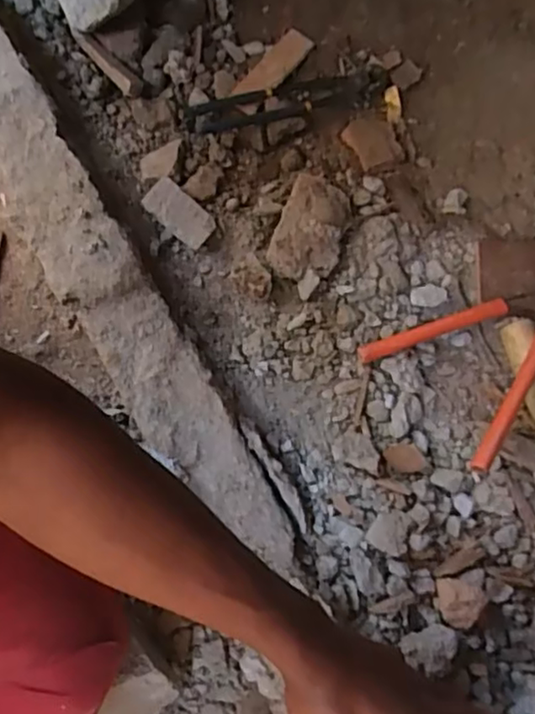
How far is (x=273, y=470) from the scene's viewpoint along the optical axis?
0.601m

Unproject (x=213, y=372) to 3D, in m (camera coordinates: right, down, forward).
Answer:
(-0.056, 0.015, 0.628)

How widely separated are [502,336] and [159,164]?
1.281 ft

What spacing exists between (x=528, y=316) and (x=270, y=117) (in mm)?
334

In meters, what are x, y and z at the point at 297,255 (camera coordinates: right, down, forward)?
(0.027, -0.103, 0.656)

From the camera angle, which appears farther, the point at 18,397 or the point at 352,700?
the point at 352,700

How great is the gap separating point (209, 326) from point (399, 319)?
195mm

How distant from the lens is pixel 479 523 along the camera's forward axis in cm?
62.7

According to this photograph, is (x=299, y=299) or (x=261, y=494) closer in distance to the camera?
(x=261, y=494)

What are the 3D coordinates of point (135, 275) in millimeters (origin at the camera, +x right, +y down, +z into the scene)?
(-126, -77, 590)

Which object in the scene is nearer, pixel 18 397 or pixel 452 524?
pixel 18 397

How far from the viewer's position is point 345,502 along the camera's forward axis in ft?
2.052

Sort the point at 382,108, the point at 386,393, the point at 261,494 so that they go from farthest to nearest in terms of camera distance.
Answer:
the point at 382,108
the point at 386,393
the point at 261,494

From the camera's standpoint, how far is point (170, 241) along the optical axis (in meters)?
0.655

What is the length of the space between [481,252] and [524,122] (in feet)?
0.541

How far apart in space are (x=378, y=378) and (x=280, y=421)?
10.6cm

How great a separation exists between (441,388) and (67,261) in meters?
0.386

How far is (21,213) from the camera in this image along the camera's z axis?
1.935ft

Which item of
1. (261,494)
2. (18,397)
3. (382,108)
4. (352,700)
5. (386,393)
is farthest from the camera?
(382,108)

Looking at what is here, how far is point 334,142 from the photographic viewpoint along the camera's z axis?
0.709 meters

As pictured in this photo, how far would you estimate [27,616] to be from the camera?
418 millimetres

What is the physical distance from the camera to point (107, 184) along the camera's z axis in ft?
2.099

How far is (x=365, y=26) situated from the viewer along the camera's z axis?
74.9 cm
